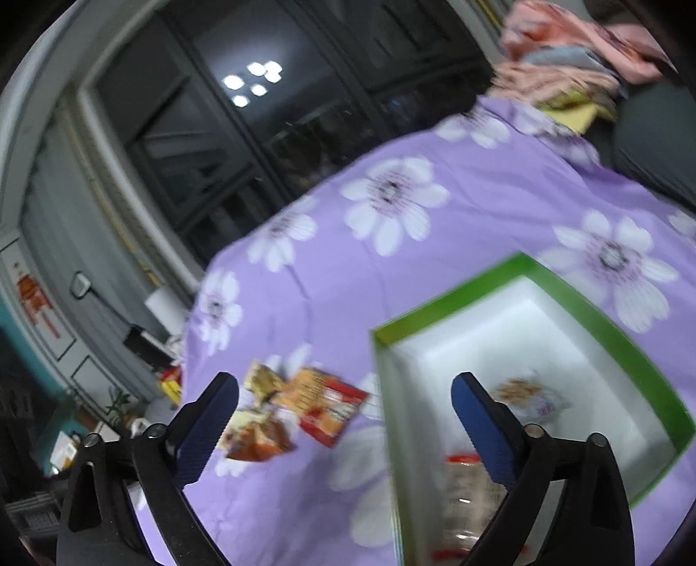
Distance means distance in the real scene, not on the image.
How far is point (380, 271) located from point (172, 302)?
110.2 cm

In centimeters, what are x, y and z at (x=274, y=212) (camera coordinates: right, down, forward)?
(-35.3, -42.5, 125.6)

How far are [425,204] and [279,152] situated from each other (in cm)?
91.9

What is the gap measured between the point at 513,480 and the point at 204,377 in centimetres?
73.2

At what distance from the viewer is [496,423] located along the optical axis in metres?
0.069

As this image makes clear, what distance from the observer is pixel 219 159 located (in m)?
1.098

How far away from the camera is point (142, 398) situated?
1.826m

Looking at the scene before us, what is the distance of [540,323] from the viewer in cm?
24.6

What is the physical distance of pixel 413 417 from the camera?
25.6 cm

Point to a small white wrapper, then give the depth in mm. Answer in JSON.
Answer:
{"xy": [529, 394], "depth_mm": 160}

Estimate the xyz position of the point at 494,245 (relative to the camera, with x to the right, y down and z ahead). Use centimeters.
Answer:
(25.3, -8.9, 40.1)

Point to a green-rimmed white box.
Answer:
[600, 331]

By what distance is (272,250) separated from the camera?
26.00 inches

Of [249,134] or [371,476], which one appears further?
[249,134]

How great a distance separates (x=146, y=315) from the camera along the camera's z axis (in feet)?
4.422

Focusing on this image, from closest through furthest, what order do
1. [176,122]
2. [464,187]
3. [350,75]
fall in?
[464,187]
[350,75]
[176,122]

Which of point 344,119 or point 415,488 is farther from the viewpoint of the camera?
point 344,119

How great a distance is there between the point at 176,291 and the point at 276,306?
0.996m

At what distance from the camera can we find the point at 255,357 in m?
0.558
